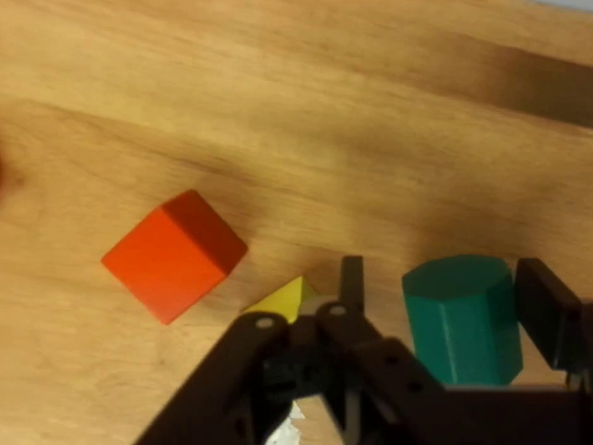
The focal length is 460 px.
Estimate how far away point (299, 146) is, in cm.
17.3
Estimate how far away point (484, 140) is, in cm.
16.9
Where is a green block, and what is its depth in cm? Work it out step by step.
Position in the image: (464, 322)
Edge pixels: (411, 331), (515, 315)
Size in pixels = √((515 − 411)² + (331 − 315)²) = 105 px
Physical size ≈ 3.6 cm
Depth = focal length × physical size ÷ size in pixels = 460 × 3.6 ÷ 105 = 15.8 cm
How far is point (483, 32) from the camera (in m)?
0.158
